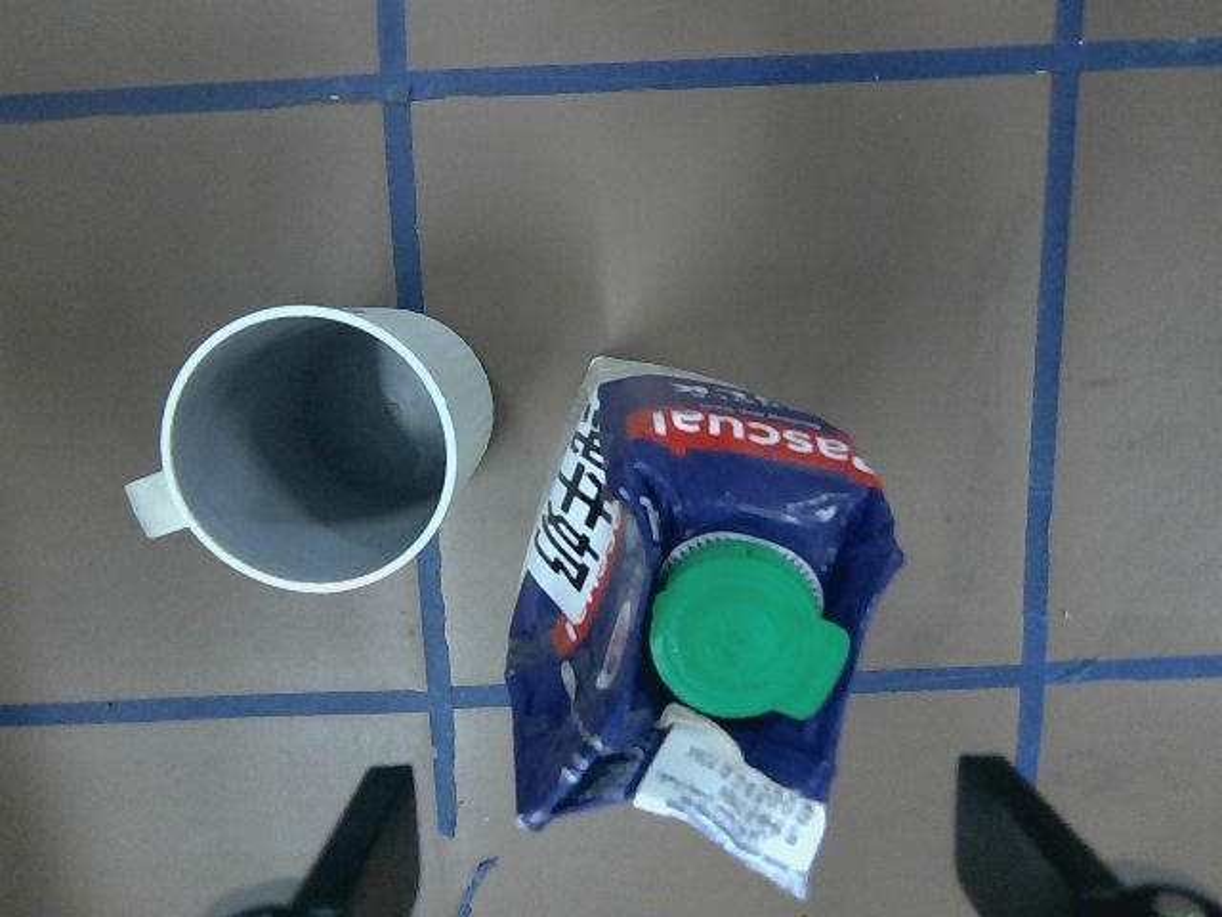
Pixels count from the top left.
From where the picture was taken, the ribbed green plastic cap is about 158 millimetres away.
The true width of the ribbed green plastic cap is 34 millimetres.
